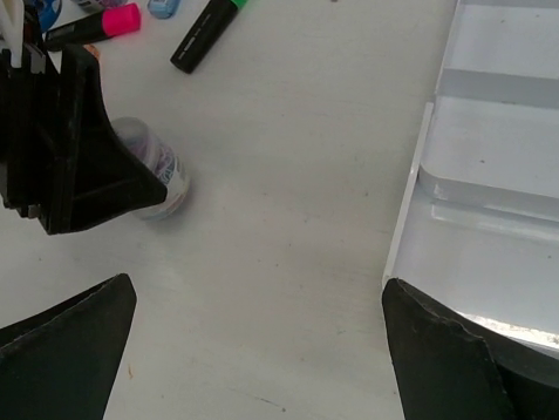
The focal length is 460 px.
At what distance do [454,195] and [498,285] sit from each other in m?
0.06

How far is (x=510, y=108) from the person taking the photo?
31.9 centimetres

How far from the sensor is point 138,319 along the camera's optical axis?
0.35 metres

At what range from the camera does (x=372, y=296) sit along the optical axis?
1.002 ft

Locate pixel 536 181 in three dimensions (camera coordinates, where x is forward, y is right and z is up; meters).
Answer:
(0.298, 0.167, 0.019)

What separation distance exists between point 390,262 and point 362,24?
0.706 ft

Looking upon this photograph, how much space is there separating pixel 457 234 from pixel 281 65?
0.655ft

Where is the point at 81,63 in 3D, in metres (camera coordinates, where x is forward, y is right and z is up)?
(0.213, -0.091, 0.067)

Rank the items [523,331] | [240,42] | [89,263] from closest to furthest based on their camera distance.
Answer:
1. [523,331]
2. [89,263]
3. [240,42]

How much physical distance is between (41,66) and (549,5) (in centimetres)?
33.7

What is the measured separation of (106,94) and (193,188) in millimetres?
145

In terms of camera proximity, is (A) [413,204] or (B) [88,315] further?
(A) [413,204]

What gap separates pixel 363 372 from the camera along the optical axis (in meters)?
0.29

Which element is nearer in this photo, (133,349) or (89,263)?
(133,349)

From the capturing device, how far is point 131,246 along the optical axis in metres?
0.37

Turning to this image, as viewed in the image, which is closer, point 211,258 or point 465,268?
point 465,268

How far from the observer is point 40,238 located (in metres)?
0.40

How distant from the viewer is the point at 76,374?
10.7cm

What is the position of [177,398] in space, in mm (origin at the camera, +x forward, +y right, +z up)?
(318, -73, -134)

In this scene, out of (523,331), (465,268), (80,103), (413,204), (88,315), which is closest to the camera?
(88,315)

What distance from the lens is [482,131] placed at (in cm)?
31.9

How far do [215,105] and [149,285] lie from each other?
161 millimetres

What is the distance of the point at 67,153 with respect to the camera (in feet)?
0.75
